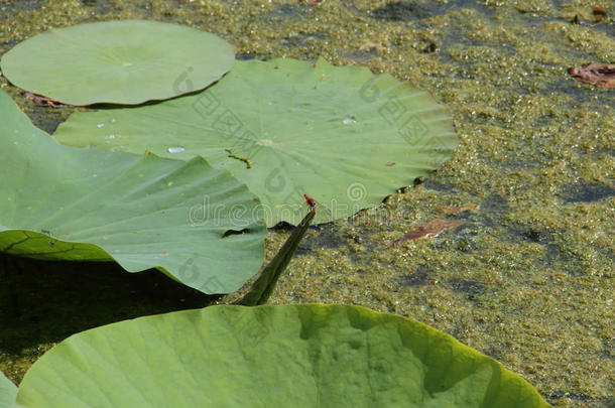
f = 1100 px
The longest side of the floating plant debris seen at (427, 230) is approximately 0.1 meters.
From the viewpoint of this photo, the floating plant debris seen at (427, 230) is 1.3 meters away.
